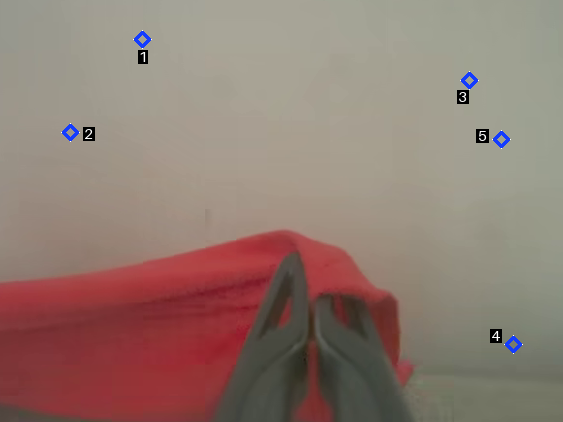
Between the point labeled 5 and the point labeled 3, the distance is 38 millimeters.
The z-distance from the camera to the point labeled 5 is 251 millimeters.
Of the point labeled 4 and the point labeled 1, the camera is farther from the point labeled 4.
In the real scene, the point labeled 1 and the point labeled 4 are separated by 312 millimeters, point to point.
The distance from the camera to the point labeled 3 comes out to 240 millimeters.
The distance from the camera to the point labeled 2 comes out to 314 millimeters.
